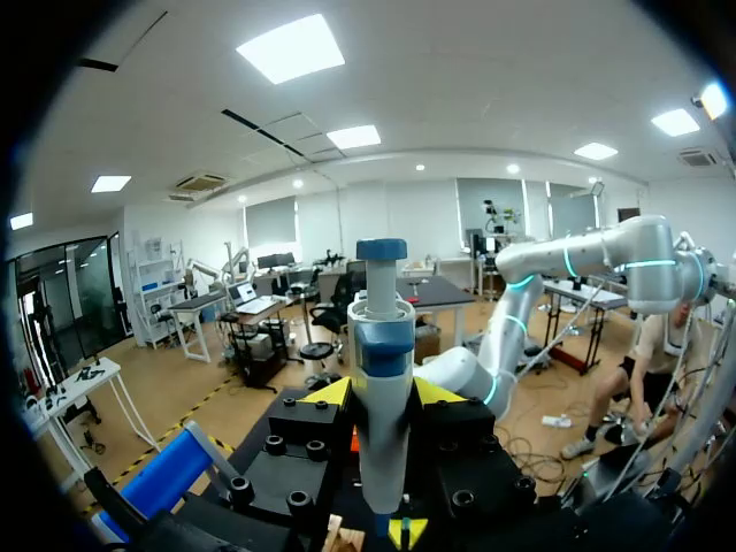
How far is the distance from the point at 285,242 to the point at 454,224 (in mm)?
3850

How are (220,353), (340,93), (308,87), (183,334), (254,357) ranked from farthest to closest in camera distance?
(183,334) > (220,353) > (254,357) > (340,93) > (308,87)

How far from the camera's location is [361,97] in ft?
5.761

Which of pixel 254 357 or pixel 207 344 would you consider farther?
pixel 207 344

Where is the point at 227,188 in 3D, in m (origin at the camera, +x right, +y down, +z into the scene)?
(-2.870, -1.877, 3.634)

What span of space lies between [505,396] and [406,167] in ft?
14.196

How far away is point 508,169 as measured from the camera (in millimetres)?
3933

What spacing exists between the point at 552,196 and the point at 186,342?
316.85 inches

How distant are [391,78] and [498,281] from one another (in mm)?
4154

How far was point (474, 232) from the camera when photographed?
4.971m

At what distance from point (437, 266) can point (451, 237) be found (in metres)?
1.082

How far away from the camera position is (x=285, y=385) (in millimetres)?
2066

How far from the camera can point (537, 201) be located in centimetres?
469.2

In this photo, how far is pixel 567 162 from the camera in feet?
9.648

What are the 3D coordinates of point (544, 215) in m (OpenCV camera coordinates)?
(3.926, -1.744, 4.726)

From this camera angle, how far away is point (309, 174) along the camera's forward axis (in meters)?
3.796

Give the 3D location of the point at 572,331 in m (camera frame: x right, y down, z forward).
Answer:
(2.545, 0.579, 2.485)

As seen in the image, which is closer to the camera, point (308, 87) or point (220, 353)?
point (308, 87)

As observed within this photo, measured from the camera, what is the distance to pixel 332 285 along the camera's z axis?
13.217ft

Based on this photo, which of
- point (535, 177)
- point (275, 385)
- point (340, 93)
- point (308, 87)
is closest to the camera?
point (308, 87)

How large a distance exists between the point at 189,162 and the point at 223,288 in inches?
70.63

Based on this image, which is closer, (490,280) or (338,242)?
(490,280)

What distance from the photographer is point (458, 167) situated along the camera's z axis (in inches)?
157.45
